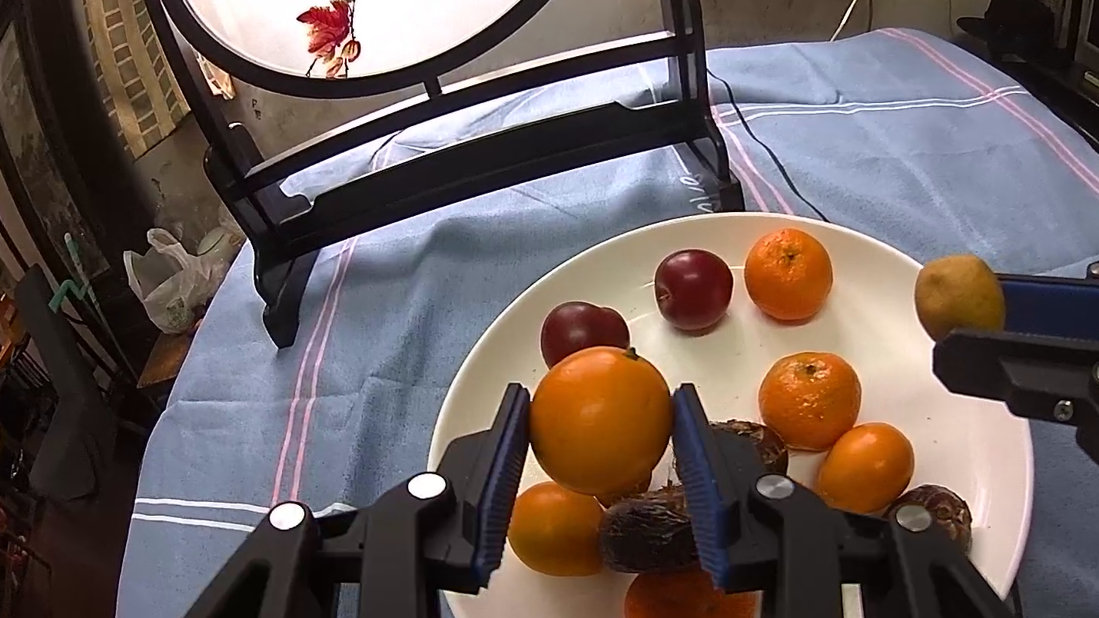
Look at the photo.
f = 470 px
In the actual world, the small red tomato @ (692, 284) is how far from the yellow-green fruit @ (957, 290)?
5.3 inches.
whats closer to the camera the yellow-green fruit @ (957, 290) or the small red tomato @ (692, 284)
The yellow-green fruit.
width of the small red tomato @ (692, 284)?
1.5 inches.
